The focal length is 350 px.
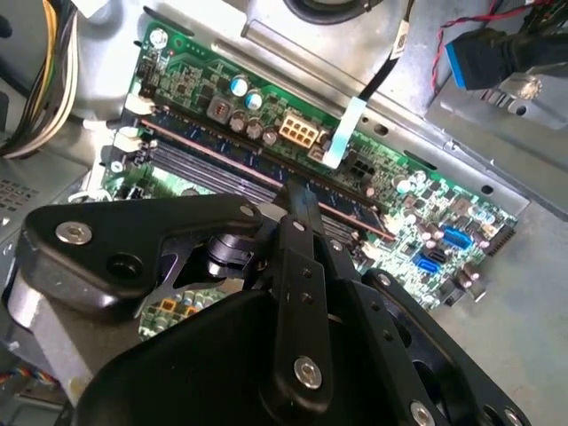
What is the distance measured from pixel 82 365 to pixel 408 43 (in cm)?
19.5

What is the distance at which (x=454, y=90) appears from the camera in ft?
0.587

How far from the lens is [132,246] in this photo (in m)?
0.074

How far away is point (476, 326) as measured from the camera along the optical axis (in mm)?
227

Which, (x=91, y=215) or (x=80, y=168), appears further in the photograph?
(x=80, y=168)

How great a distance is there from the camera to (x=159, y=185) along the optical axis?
0.203 m

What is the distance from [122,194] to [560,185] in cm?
19.8

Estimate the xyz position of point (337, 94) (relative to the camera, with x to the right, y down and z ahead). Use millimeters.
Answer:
(29, -64, 190)

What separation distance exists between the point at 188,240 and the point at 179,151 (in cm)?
10.8

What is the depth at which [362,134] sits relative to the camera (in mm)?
192

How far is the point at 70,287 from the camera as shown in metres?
0.064

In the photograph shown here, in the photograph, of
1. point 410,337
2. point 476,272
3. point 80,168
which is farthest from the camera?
point 476,272

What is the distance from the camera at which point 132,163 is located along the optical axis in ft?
0.593

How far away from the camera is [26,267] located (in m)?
0.065

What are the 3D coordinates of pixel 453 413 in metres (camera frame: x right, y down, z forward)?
(0.040, 0.047, 0.081)

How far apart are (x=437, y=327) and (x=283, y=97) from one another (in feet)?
0.427

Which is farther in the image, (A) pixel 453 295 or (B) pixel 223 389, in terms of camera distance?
(A) pixel 453 295

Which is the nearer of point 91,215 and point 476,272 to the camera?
point 91,215

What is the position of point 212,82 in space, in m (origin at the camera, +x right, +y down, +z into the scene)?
(-0.036, -0.065, 0.176)

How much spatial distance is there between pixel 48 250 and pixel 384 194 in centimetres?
18.1

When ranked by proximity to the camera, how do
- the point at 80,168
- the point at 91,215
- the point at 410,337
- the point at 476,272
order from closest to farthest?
1. the point at 91,215
2. the point at 410,337
3. the point at 80,168
4. the point at 476,272

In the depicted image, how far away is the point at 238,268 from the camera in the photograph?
0.110m

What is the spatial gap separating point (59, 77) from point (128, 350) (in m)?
0.167
